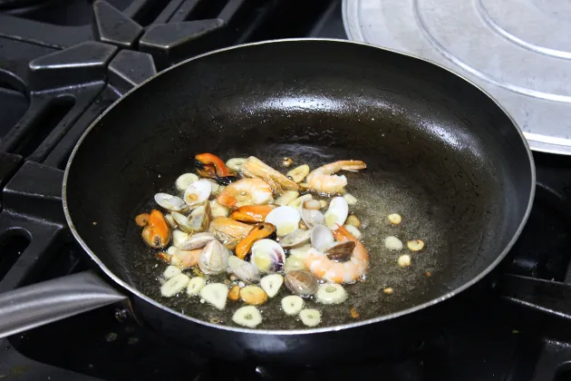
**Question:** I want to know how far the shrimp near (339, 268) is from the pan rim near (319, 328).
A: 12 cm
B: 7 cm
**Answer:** A

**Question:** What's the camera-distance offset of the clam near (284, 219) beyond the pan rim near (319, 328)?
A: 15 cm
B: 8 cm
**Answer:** A

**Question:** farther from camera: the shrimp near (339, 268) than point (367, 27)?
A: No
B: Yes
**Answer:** A

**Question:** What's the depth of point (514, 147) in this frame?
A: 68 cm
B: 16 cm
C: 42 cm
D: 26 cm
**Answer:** A

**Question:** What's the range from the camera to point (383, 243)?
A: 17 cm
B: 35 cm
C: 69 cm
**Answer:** C

